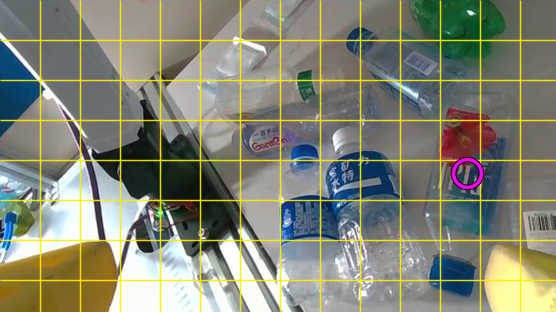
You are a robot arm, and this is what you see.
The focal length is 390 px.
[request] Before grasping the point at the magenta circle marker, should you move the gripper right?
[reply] Yes
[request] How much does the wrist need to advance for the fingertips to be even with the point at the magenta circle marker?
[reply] Approx. 18.1 cm
